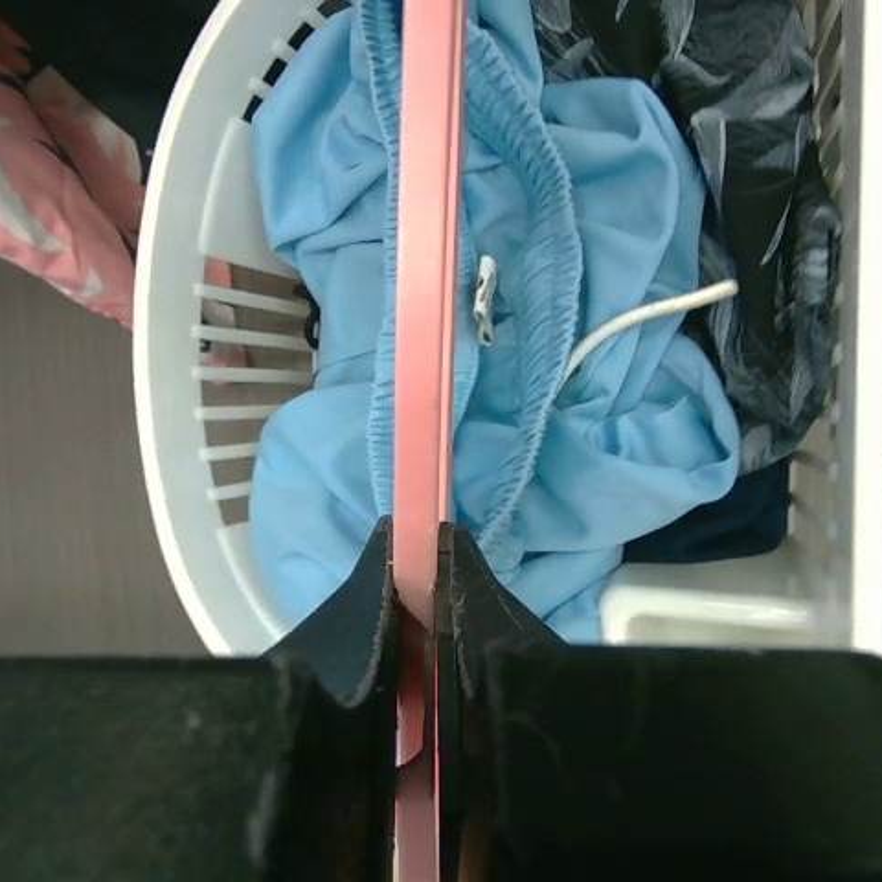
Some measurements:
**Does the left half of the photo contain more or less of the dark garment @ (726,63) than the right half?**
less

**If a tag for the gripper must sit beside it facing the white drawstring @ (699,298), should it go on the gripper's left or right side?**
right

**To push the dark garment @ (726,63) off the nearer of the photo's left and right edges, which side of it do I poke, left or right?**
left

